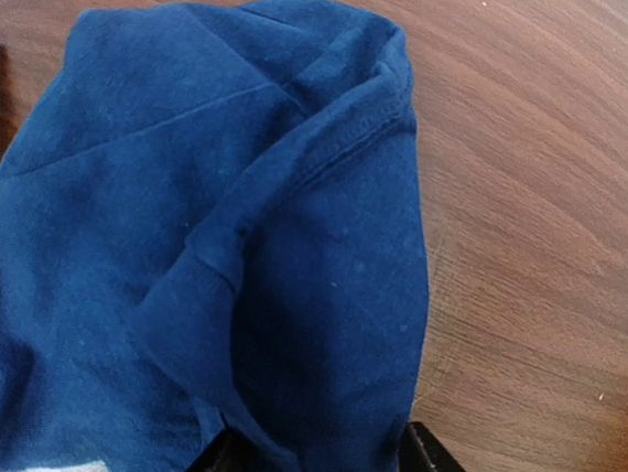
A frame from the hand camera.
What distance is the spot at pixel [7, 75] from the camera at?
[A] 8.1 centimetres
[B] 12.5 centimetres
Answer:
[B]
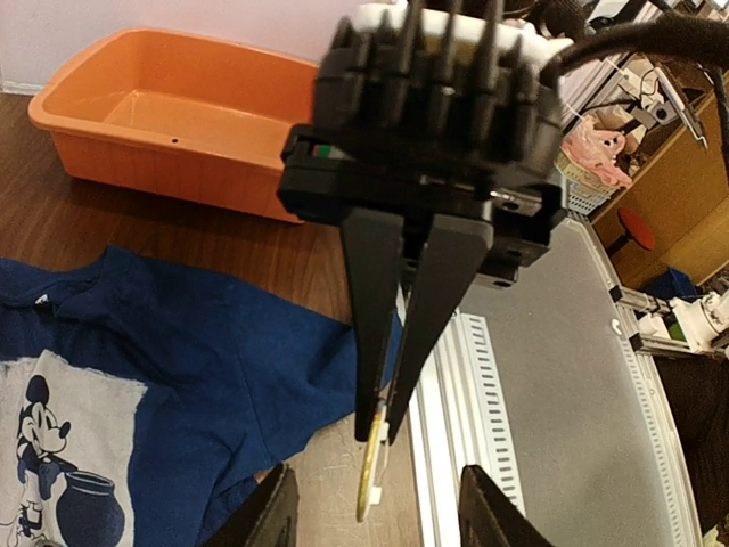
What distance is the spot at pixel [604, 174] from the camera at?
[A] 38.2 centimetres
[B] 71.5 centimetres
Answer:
[B]
